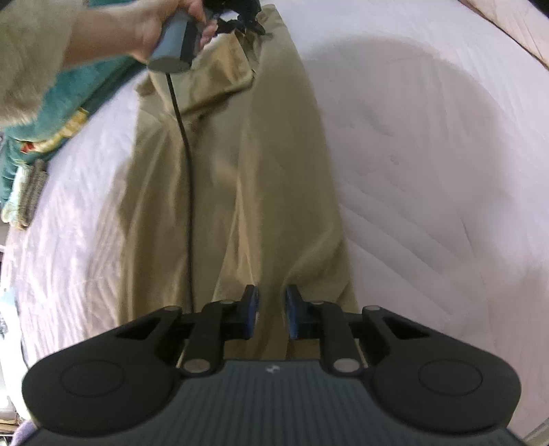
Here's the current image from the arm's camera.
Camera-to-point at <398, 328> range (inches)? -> The depth is 3.0 inches.
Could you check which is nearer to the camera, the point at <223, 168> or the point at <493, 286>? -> The point at <493, 286>.
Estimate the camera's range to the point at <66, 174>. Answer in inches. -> Looks like 16.1 inches.
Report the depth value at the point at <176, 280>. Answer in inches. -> I'd estimate 8.3 inches.
